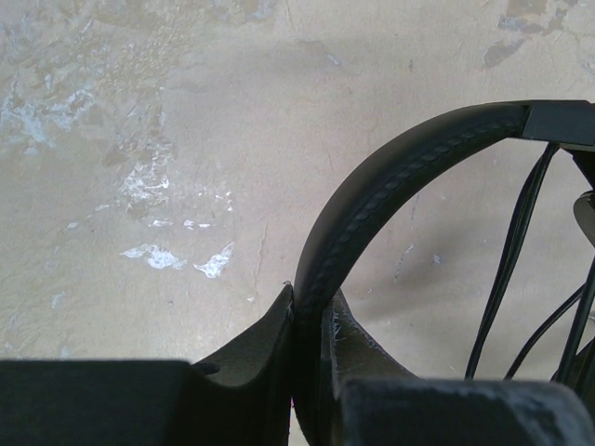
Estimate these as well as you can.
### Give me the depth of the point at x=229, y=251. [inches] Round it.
11 inches.

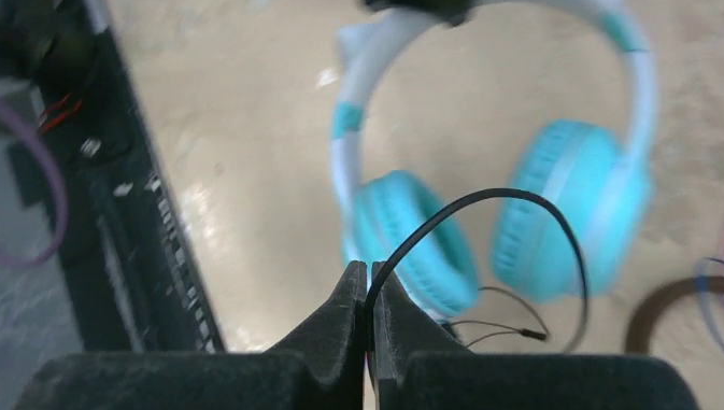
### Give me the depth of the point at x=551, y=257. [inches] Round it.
8 inches.

